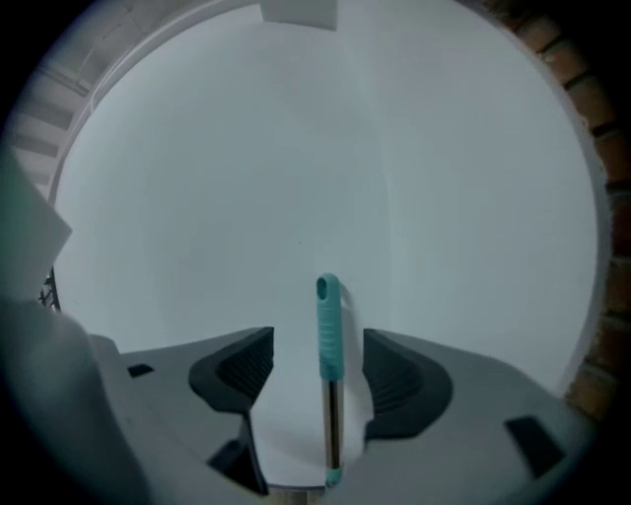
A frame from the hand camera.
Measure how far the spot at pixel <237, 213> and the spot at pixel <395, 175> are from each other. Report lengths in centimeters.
15.5 cm.
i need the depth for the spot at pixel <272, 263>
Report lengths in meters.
0.134 m.
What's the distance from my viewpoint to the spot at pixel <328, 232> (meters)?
0.133 m.
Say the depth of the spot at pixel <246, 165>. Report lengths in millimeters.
134 mm.
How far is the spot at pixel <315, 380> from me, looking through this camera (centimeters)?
13.7 cm.
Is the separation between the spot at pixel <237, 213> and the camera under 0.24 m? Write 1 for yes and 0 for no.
1
